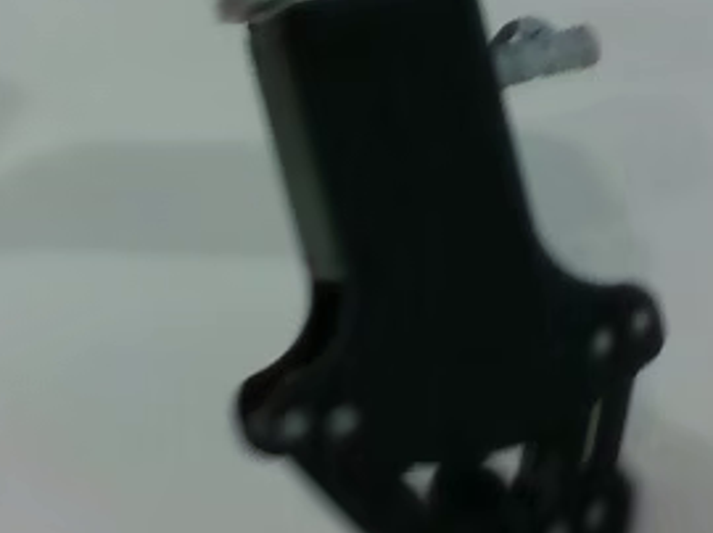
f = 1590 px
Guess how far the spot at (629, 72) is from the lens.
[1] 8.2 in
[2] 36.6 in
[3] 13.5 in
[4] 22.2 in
[4] 22.2 in

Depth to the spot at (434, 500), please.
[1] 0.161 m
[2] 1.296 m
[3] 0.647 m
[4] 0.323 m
[4] 0.323 m

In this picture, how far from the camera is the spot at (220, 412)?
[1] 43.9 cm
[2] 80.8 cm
[1] 43.9 cm

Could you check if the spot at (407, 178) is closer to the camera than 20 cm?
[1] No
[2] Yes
[1] No

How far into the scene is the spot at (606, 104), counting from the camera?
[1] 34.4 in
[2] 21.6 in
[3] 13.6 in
[2] 21.6 in

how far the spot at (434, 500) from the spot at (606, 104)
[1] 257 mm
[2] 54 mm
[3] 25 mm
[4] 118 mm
[1] 257 mm

